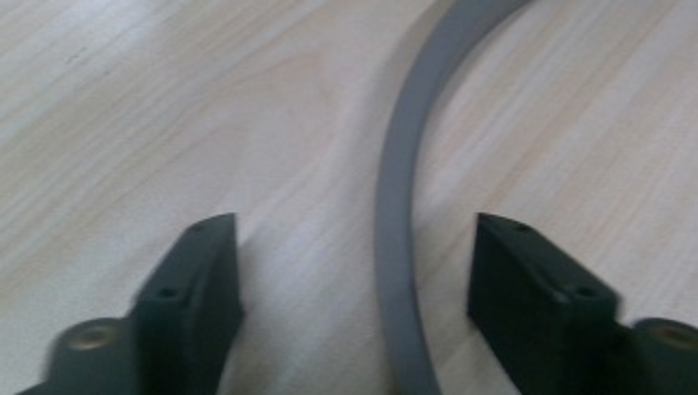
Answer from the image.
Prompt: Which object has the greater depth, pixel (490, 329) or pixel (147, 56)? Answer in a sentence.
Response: I think pixel (147, 56).

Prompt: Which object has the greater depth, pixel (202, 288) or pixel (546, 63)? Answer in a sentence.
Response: I think pixel (546, 63).

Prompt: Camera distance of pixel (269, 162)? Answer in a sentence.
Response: The depth is 118 mm.

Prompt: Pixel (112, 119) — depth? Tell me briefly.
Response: 119 mm from the camera.

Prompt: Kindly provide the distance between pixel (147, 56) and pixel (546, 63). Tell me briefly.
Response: Just about 111 mm.

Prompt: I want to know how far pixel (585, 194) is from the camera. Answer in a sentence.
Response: The camera is 122 mm from pixel (585, 194).

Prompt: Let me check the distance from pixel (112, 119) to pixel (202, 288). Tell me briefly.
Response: Around 73 mm, point to point.

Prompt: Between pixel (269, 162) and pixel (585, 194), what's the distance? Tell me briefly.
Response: Best guess: 80 mm.

